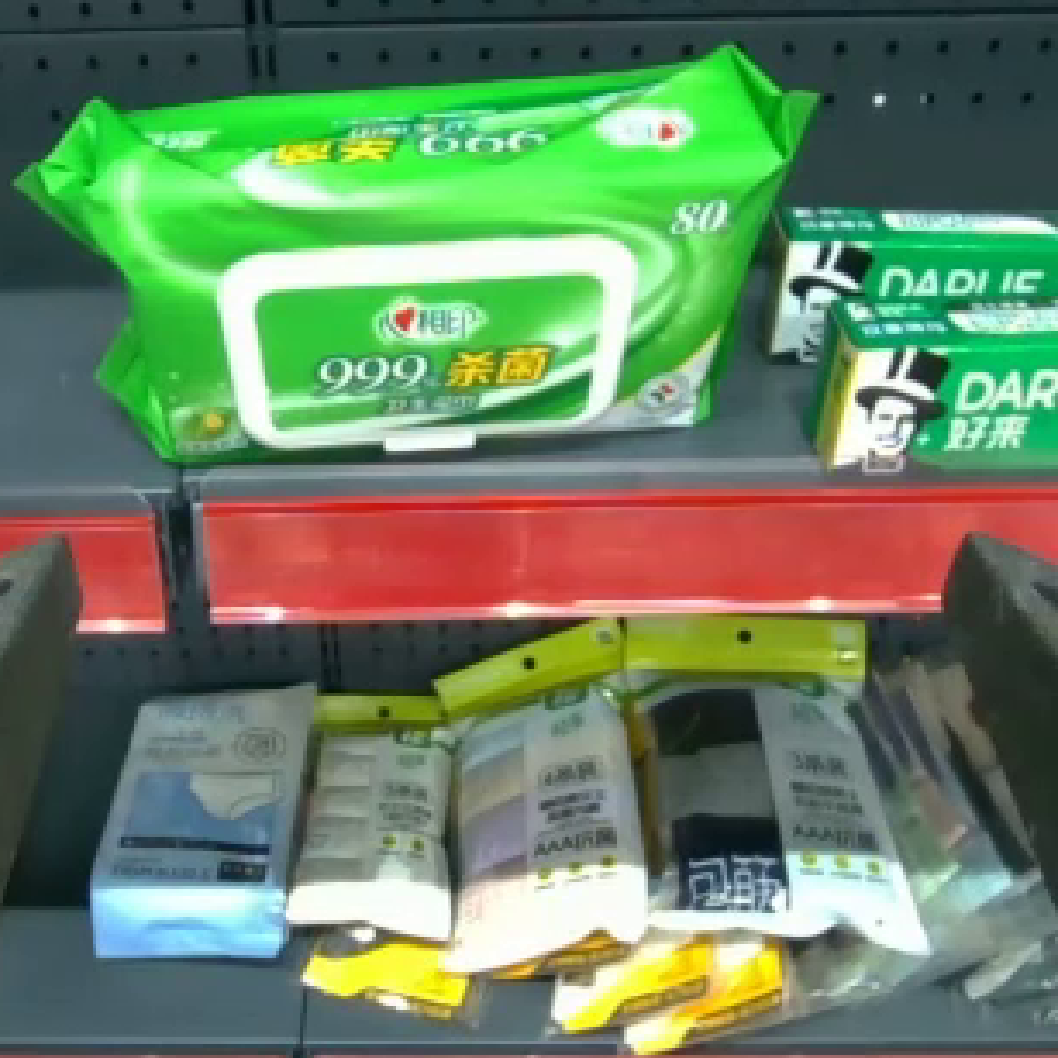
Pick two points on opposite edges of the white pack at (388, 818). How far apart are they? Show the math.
True span: about 9.0 cm
Edges: (304, 818), (446, 818)
Span in pixels = 446 - 304 = 142 px
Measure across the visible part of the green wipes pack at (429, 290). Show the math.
True span: about 10.1 cm
Edges: (412, 90), (443, 447)
Span in pixels = sqrt((443 - 412)^2 + (447 - 90)^2) = 358 px
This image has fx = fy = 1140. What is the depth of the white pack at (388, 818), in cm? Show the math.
Distance = focal length * true span / span in pixels = 1140 * 9.0 / 142 = 72.3 cm
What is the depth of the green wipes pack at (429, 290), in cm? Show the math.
Distance = focal length * true span / span in pixels = 1140 * 10.1 / 358 = 32.2 cm
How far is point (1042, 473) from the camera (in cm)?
35.2
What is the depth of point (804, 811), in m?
0.644
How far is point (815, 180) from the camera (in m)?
0.522
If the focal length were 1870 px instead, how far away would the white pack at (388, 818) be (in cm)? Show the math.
Distance = focal length * true span / span in pixels = 1870 * 9.0 / 142 = 118.5 cm
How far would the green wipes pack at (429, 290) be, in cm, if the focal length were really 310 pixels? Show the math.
Distance = focal length * true span / span in pixels = 310 * 10.1 / 358 = 8.7 cm
